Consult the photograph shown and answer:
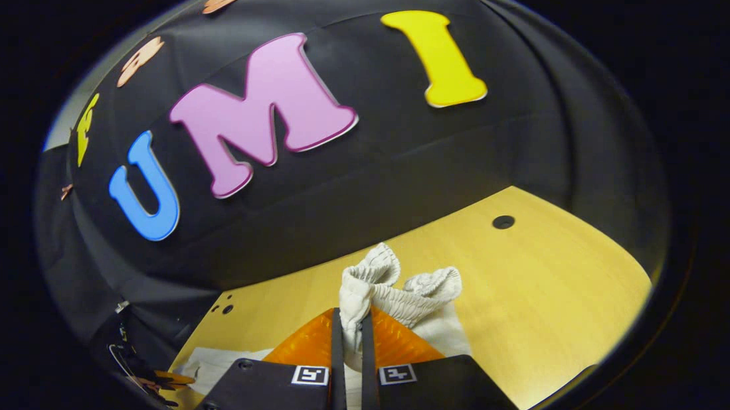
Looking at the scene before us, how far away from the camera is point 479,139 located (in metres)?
0.450

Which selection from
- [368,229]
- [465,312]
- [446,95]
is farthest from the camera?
[368,229]

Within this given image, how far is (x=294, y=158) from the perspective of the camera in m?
0.426

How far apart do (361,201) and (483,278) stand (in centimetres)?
32.5

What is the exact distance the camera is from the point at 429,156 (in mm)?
461

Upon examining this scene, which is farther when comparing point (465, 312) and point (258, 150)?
point (258, 150)

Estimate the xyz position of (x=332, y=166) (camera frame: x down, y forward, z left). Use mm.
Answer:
(-95, 447, 69)

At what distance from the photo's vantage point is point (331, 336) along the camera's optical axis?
93mm

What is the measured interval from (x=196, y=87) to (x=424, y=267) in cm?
69.2

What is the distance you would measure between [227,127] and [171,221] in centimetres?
36.1

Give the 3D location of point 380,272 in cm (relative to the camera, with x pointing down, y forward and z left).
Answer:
(5.9, 15.8, -1.3)

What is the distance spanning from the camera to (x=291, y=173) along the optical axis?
44.1 centimetres

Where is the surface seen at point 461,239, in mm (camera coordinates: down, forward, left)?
(86, 438, -218)

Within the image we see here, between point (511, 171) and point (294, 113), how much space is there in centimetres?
58.9

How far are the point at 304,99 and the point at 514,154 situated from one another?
556 millimetres

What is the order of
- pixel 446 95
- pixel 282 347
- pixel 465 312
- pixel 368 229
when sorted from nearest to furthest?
pixel 282 347 → pixel 465 312 → pixel 446 95 → pixel 368 229

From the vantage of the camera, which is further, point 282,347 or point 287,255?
point 287,255

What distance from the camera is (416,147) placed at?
447mm

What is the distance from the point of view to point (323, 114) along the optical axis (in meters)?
0.390

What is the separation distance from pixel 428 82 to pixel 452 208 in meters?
0.367

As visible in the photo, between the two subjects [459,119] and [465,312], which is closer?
[465,312]

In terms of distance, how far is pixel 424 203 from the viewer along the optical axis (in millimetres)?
524

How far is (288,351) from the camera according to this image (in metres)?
0.073
